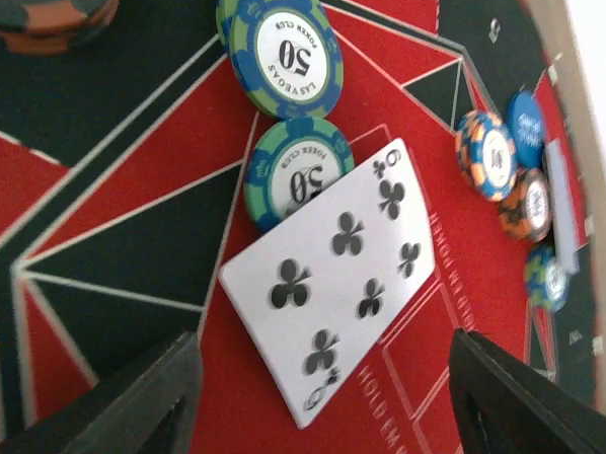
Query: Does the TCP fall short of the card at (316, 290) after 5 centimetres along its heading? Answer yes or no.
Result: No
